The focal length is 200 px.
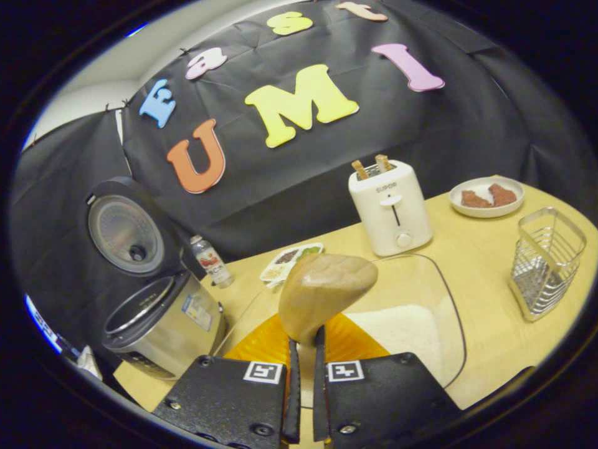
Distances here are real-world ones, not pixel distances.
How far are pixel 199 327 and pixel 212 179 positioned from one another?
0.672 meters

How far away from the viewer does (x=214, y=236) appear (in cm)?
81.4

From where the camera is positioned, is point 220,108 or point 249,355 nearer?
point 249,355

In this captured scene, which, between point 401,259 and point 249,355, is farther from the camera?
point 401,259

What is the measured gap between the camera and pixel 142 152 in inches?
29.22

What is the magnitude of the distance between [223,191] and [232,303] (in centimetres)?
49.5

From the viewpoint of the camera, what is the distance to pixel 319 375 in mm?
60

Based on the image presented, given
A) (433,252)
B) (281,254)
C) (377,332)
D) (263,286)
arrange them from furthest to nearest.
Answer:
(281,254)
(263,286)
(433,252)
(377,332)

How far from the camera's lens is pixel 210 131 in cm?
68.4

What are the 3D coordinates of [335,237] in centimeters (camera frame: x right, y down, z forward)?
(11.0, 4.4, 59.8)

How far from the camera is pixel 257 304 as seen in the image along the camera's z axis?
401 mm

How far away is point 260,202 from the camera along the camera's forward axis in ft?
2.415

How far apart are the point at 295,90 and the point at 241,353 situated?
81.6 cm

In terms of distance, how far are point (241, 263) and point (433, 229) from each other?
2.089 ft

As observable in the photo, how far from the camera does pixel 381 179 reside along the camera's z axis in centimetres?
31.8

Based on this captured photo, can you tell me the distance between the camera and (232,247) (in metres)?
0.816

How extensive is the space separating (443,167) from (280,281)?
27.24 inches

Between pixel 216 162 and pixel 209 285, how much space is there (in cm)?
53.2

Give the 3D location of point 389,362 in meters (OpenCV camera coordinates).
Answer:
(0.037, 0.065, 0.058)

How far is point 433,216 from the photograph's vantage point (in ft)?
1.457

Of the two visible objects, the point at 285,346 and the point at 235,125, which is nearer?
the point at 285,346

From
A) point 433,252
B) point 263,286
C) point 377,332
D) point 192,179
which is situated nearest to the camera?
point 377,332

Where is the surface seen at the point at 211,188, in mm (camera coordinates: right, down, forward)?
(-357, -167, 753)
